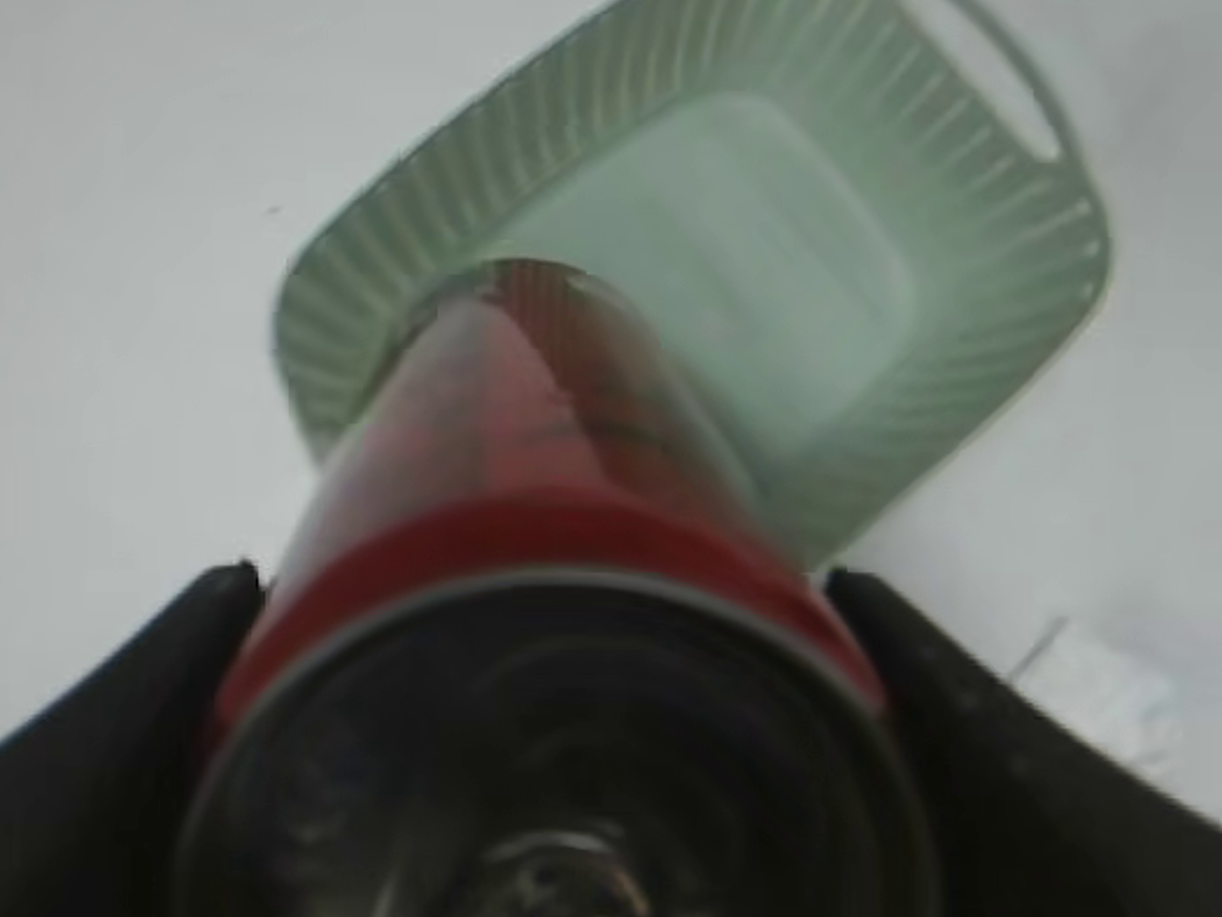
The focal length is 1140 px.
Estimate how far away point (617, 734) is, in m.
0.082
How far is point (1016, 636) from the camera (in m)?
0.380
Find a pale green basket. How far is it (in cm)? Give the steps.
Location: (978, 154)
Opposite edges: (518, 68), (879, 513)
Span in pixels = sqrt((879 - 518)^2 + (513 - 68)^2) = 573 px
Real span: about 18.0 cm
Depth = focal length * real span / span in pixels = 1140 * 18.0 / 573 = 35.8 cm
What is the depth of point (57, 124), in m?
0.401
